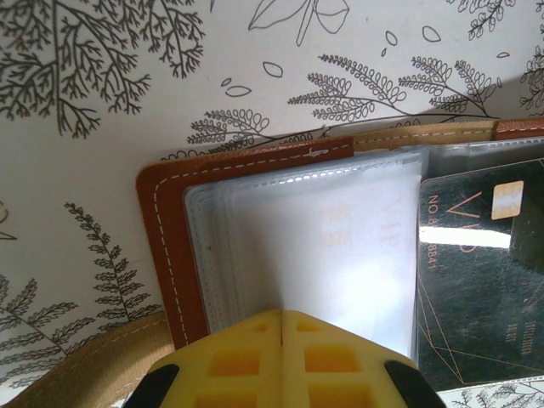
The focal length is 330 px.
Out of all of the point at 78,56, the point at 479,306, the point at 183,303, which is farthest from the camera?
the point at 479,306

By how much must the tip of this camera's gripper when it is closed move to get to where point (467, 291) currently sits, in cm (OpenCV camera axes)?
(6.0, -0.6, 1.2)

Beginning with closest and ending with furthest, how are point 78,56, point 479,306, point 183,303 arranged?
point 78,56 → point 183,303 → point 479,306

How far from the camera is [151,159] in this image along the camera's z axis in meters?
0.08

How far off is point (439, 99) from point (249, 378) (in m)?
0.09

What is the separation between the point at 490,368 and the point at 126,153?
141 mm

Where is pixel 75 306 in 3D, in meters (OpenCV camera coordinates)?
(-0.051, 0.026, 0.085)

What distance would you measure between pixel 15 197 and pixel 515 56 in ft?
0.48

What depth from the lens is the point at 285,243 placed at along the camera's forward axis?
8.7 cm

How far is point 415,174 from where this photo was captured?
0.09 m

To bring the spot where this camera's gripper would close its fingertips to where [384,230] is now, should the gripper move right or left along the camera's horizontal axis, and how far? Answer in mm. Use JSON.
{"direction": "right", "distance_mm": 29}

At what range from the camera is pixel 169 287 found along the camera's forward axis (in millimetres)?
86

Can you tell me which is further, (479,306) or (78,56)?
(479,306)

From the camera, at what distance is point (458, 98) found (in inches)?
4.02

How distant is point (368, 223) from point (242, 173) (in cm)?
3.7

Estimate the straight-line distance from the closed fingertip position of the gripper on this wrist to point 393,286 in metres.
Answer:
0.04

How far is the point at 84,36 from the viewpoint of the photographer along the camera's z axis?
67 millimetres

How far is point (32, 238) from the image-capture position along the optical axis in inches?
3.00

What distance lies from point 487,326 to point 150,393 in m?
0.11

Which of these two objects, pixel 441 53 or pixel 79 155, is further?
pixel 441 53

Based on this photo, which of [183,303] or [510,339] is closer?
[183,303]

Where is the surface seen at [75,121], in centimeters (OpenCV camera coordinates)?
(-4.4, -1.8, 7.2)

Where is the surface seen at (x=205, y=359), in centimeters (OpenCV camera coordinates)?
(-1.4, 3.1, 6.7)

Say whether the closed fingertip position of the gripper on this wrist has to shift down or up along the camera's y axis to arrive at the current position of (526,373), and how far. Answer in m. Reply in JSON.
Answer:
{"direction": "down", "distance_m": 0.029}

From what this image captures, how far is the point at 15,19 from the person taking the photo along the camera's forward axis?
0.06 meters

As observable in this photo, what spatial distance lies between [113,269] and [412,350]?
0.324ft

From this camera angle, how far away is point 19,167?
7.1 centimetres
